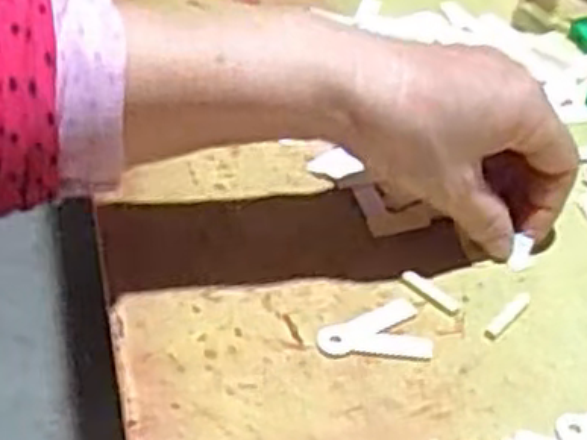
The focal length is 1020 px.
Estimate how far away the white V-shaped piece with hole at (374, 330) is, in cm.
41.9
